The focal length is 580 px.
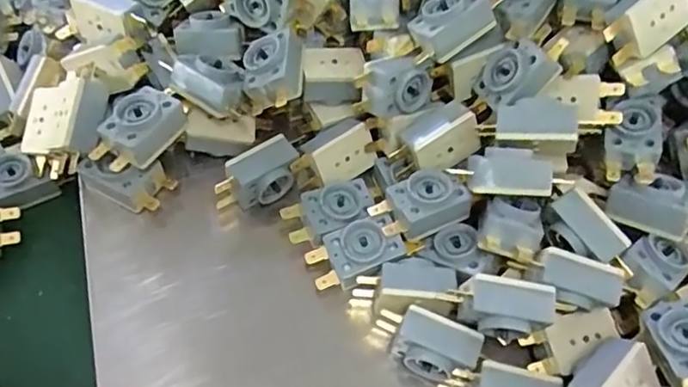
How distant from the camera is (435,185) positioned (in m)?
0.286

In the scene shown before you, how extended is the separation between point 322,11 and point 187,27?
7.5cm

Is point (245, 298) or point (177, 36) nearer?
point (245, 298)

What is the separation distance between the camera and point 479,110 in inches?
12.27

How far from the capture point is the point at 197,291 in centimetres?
28.6

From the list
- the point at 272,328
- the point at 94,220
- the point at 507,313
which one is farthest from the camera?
the point at 94,220

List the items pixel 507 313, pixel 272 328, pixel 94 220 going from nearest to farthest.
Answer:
pixel 507 313 < pixel 272 328 < pixel 94 220

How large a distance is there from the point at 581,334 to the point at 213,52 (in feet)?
0.774

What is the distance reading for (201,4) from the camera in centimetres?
32.9

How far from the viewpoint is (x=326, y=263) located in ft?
0.969

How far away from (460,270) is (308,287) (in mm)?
78

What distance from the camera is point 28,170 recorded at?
1.047 feet

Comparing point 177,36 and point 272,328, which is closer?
point 272,328

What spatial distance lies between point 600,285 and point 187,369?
192mm

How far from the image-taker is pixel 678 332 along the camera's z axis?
25.6 centimetres

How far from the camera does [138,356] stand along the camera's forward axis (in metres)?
0.266

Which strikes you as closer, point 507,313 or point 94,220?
point 507,313

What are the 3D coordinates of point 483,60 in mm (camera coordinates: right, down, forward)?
(74, -70, 306)

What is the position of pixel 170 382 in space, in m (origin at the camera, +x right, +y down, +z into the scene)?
(-0.078, 0.085, 0.261)

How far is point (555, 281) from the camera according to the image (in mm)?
258

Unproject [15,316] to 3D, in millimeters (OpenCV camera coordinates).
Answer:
(-169, 64, 297)

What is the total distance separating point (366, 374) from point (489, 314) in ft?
0.215

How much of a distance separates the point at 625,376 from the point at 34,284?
0.291 m
